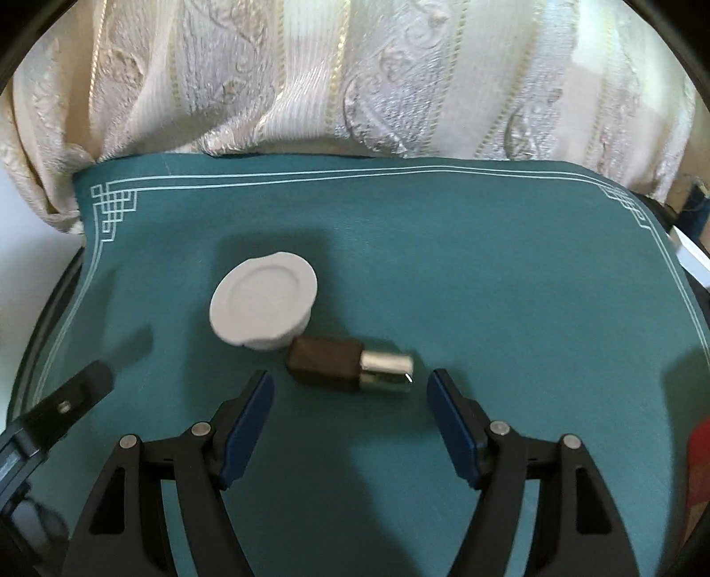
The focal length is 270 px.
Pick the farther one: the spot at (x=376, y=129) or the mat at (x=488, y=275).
The spot at (x=376, y=129).
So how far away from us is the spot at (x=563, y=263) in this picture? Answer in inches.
6.1 inches.
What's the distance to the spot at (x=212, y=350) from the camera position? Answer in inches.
6.0 inches.
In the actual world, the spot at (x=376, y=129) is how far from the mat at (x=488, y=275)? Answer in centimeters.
16.6 centimeters.
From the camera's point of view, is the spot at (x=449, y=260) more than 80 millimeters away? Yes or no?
Yes.
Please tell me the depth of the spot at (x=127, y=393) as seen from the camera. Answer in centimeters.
13.9 centimeters.
